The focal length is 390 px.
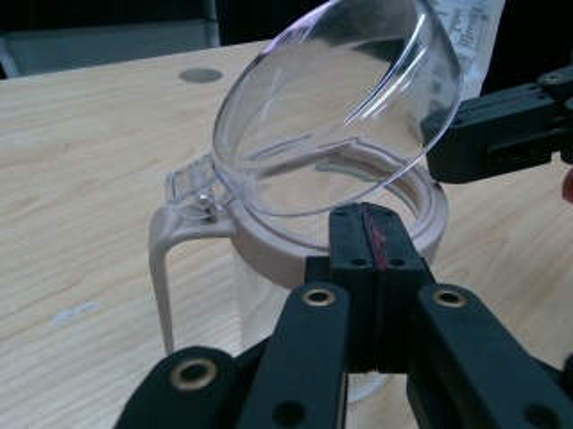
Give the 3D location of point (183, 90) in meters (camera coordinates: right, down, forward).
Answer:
(-0.111, -0.136, 0.435)

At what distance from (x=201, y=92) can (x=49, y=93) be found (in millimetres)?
147

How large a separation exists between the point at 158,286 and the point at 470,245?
0.664 feet

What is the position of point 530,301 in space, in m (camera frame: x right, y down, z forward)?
(0.145, 0.051, 0.216)

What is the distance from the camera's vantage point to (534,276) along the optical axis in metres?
0.23

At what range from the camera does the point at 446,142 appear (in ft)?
0.40

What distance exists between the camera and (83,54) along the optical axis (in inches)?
58.19

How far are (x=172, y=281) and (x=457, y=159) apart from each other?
6.54 inches

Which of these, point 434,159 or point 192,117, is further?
point 192,117

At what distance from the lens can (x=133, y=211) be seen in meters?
0.27

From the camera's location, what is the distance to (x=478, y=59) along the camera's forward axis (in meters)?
0.30

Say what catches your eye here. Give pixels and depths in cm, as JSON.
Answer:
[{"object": "side handle", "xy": [162, 274], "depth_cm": 13.5}]

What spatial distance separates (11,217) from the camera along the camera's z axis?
0.26 metres

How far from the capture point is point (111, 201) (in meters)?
0.28

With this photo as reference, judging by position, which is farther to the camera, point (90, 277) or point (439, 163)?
point (90, 277)

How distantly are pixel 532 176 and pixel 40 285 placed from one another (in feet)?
1.22

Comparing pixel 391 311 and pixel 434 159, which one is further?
pixel 434 159

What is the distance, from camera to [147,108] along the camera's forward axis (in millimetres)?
395
